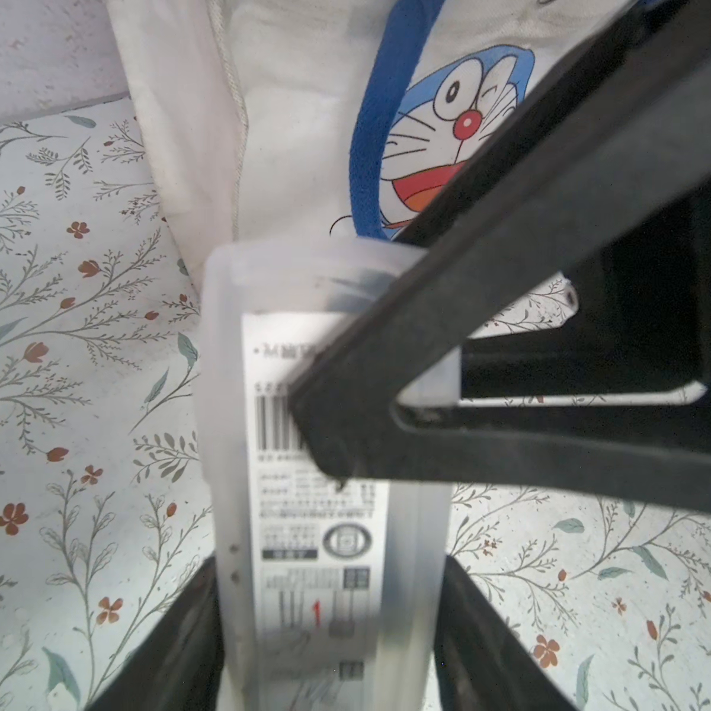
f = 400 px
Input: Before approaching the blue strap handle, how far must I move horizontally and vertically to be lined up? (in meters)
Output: Right 0.024 m, up 0.112 m
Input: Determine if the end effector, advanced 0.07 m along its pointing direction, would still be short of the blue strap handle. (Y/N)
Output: Y
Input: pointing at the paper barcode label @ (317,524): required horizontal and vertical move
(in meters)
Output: Left 0.004 m, up 0.031 m
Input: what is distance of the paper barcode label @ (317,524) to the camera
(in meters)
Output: 0.070 m
